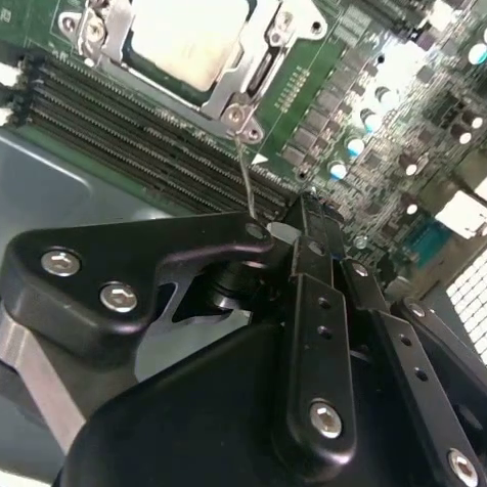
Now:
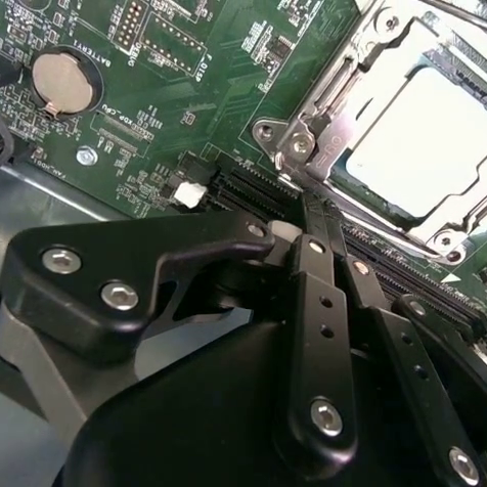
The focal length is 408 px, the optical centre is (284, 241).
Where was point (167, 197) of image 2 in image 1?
[4, 92]
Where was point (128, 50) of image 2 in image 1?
out of view
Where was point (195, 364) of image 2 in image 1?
on the gripper
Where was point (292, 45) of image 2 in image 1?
out of view
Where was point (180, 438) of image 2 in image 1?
on the gripper
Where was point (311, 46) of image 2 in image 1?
out of view
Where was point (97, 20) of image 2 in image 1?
out of view
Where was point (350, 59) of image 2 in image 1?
out of view
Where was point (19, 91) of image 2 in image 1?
out of view
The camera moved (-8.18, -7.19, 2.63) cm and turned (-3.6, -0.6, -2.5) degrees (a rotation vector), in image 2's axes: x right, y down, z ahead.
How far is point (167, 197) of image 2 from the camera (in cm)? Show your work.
Match in image 1: (4, 92)
Lens distortion: small
Corrected for the turn = (4, 92) rotated by (3.6, 0.6, 2.5) degrees = (10, 51)
Disparity in x = 10 - 167 = -157 px
Pixels from centre = 10 - 284 = -274 px
Depth = (focal length × move right - pixels from centre × move ahead) / disparity = (408 × (-8.18) - (-274) × 2.63) / (-157) = (-3337.44 - (-720.62)) / (-157) = -2616.82 / (-157) = 16.7 cm
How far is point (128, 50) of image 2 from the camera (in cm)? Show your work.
Match in image 1: out of view, so can't triangulate
Estimated depth ≈ 13.3 cm
